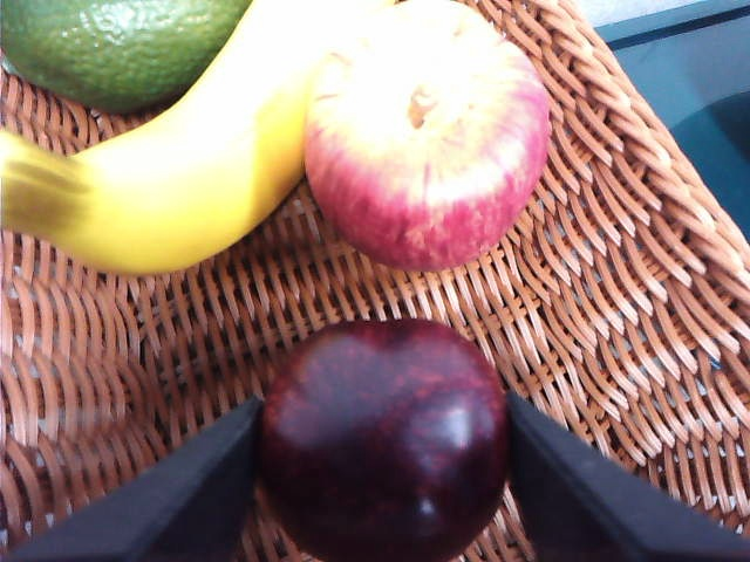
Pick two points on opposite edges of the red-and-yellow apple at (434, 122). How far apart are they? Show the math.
True size: about 6.5 cm
Edge pixels: (340, 229), (507, 41)
Size in the image = sqrt((507 - 340)^2 + (229 - 41)^2) = 251 px
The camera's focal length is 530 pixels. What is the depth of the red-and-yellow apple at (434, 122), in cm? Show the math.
Depth = focal length * true size / size in the image = 530 * 6.5 / 251 = 13.7 cm
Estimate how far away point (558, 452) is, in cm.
9.2
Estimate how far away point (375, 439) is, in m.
0.100
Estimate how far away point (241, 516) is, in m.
0.107
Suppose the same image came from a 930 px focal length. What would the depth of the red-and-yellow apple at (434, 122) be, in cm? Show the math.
Depth = focal length * true size / size in the image = 930 * 6.5 / 251 = 24.1 cm
